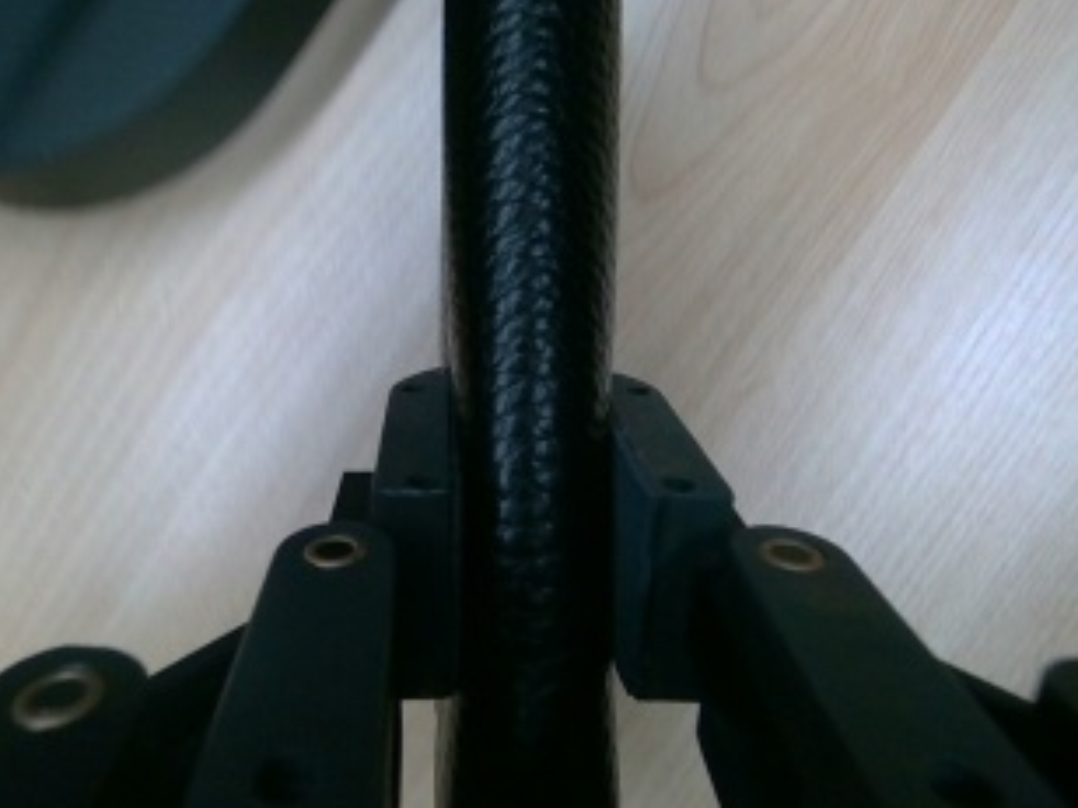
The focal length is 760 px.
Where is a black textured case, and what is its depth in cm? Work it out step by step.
Location: (533, 232)
Opposite edges: (458, 387), (608, 388)
Size in pixels = √((608 - 458)² + (388 - 387)²) = 150 px
True size ≈ 1.8 cm
Distance from the camera = focal length × true size / size in pixels = 760 × 1.8 / 150 = 9.1 cm
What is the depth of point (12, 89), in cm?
21.2
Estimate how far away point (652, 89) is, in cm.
17.9
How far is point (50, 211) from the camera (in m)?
0.20
